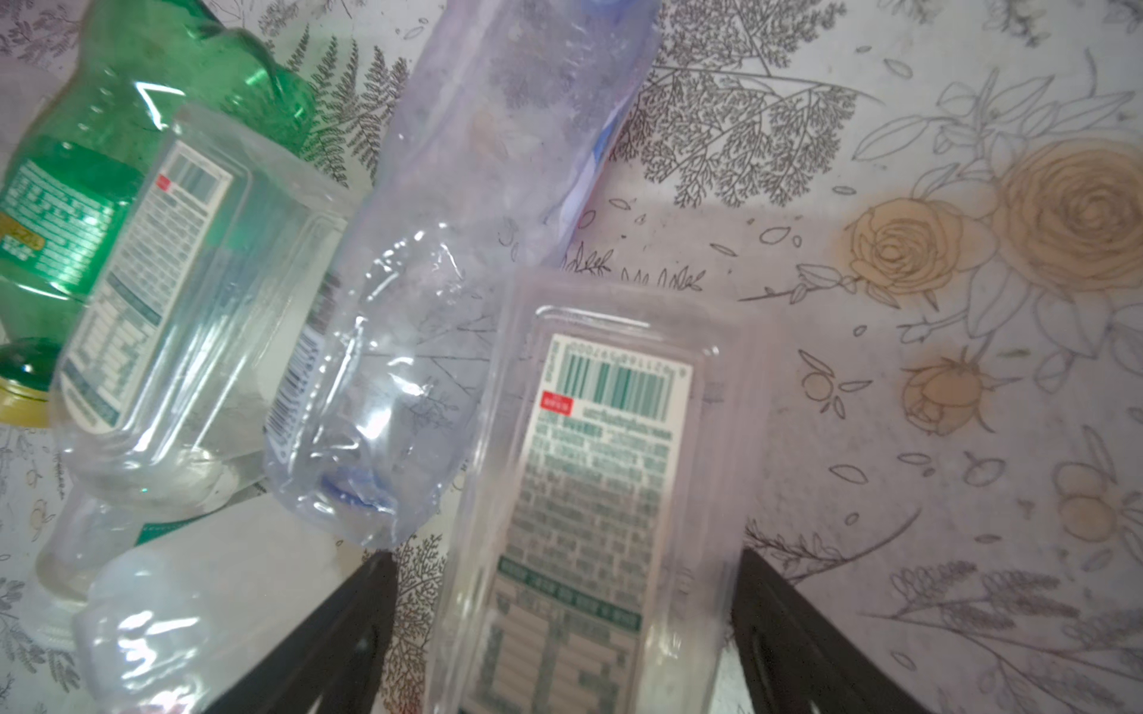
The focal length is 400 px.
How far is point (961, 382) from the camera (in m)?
0.107
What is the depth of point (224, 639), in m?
0.094
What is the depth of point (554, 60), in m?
0.104
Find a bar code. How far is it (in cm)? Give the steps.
Position in the image: (621, 388)
Edge pixels: (558, 374), (669, 399)
Apparent span = √((669 - 558)² + (399 - 374)²) = 114 px
True span ≈ 2.0 cm
Distance from the camera = focal length · true span / apparent span = 400 · 2.0 / 114 = 7.0 cm
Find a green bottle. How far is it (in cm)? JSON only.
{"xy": [161, 55], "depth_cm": 12.8}
